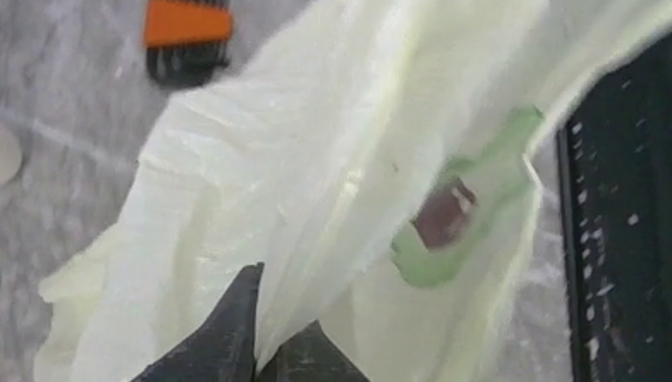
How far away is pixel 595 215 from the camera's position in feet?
1.360

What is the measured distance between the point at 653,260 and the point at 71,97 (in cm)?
33.7

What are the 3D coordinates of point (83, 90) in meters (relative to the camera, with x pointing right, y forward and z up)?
(-0.145, 0.420, 0.058)

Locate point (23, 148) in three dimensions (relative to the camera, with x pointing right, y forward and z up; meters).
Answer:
(-0.176, 0.408, 0.023)

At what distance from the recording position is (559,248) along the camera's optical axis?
411 millimetres

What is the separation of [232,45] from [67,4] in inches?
4.03

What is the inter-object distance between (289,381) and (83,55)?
1.248 ft

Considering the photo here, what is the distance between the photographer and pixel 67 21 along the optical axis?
432 mm

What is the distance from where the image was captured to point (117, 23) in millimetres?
434

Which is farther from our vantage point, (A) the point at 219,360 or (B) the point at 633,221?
(B) the point at 633,221

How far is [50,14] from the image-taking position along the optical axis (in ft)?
1.421

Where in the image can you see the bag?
(401, 93)

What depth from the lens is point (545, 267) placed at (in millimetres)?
407

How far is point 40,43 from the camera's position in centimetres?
42.7

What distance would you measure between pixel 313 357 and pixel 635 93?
391 millimetres

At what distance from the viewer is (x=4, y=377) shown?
37.1 centimetres
